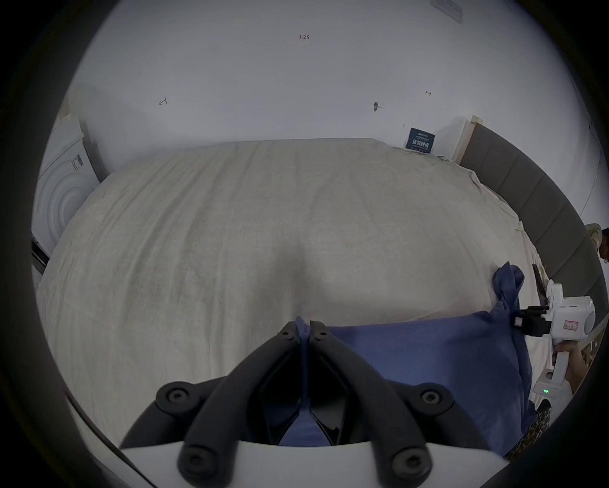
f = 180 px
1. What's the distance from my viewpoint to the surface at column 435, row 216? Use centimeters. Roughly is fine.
37 centimeters
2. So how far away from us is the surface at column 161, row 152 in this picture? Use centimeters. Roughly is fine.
67 centimeters
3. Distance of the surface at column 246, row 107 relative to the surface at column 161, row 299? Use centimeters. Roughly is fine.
78 centimeters
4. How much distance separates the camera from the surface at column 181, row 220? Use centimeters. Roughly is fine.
32 centimeters
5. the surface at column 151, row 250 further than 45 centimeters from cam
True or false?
false
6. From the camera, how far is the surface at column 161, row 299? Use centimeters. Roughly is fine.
21 centimeters
